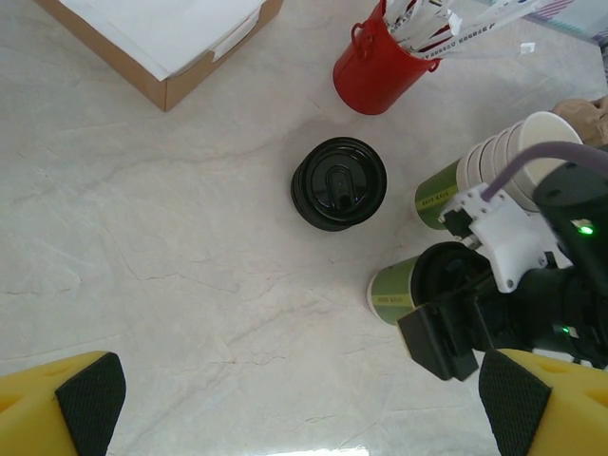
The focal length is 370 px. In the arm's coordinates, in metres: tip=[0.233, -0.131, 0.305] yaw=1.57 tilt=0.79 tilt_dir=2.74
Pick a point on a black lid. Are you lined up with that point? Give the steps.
Black lid: pixel (338, 185)
Going straight down, the gripper lands at: (186, 340)
Error right in the picture ≈ 0.138 m
Error up in the picture ≈ 0.154 m
Picture right, in the arm's axes = (cos(yaw), sin(yaw)) = (cos(1.57), sin(1.57)) = (0.001, 1.000)
Picture up, in the arm's axes = (-sin(yaw), cos(yaw)) = (-1.000, 0.001)
Move = error right * picture right + error up * picture up = 0.138 * (0.001, 1.000) + 0.154 * (-1.000, 0.001) = (-0.154, 0.138) m
New position = tip + move = (0.233, -0.131) + (-0.154, 0.138) = (0.079, 0.007) m
Distance to move = sqrt((-0.154)^2 + 0.138^2) = 0.207 m
Lined up (within 0.02 m)? 0.207 >= 0.02, so no
